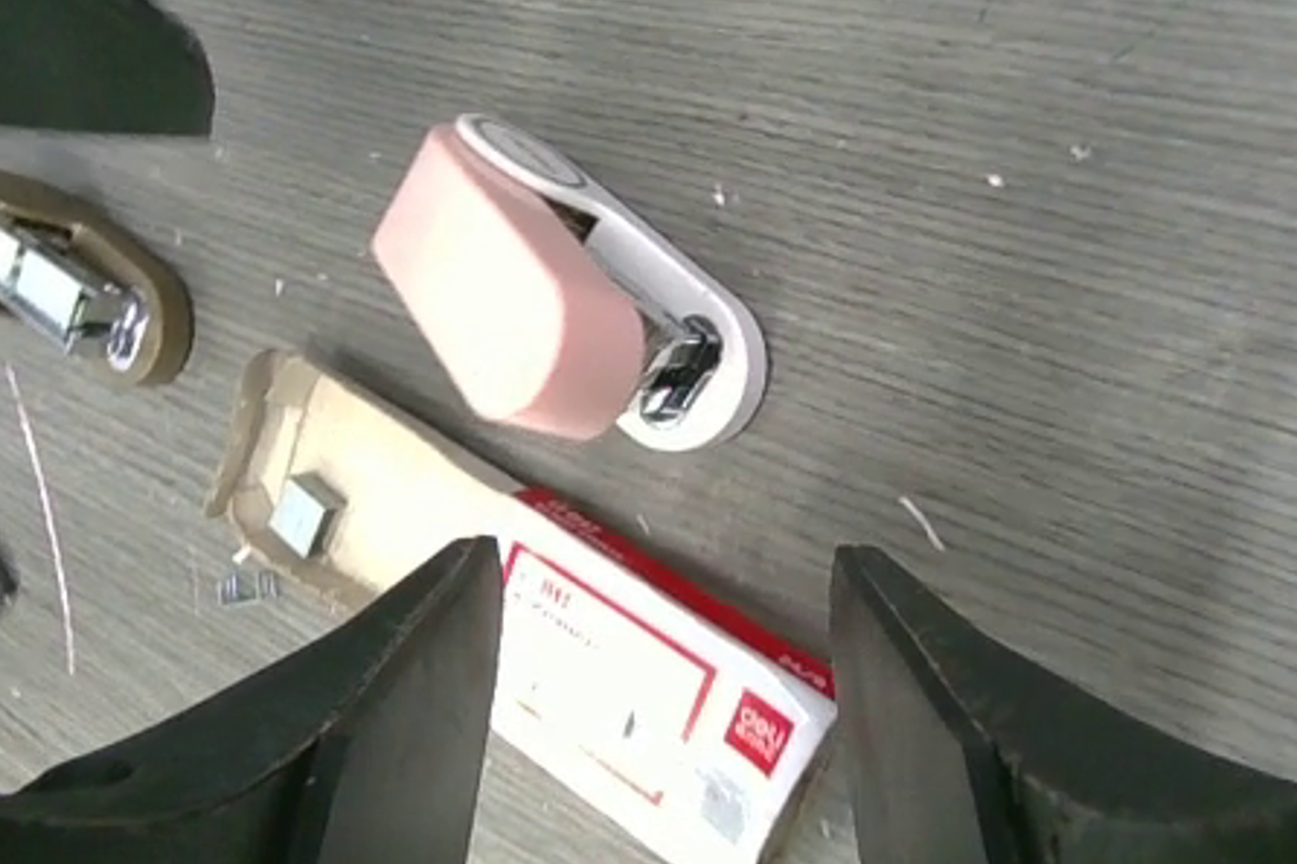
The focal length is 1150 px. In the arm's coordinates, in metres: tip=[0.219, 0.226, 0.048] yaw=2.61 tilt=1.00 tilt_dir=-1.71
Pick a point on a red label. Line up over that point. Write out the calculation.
Red label: at (763, 731)
Where the gripper would land: (783, 548)
Error right in the image: about 0.001 m
Error up in the image: about -0.026 m
Image right, in the arm's axes = (cos(yaw), sin(yaw)) = (cos(2.61), sin(2.61)) = (-0.862, 0.507)
Image up, in the arm's axes = (-sin(yaw), cos(yaw)) = (-0.507, -0.862)
Move = error right * image right + error up * image up = 0.001 * (-0.862, 0.507) + (-0.026) * (-0.507, -0.862) = (0.012, 0.023) m
Target = tip + move = (0.219, 0.226) + (0.012, 0.023) = (0.231, 0.249) m
Distance to move = sqrt(0.012^2 + 0.023^2) = 0.026 m
Lined up before moving (within 0.02 m)? 0.026 >= 0.02, so no
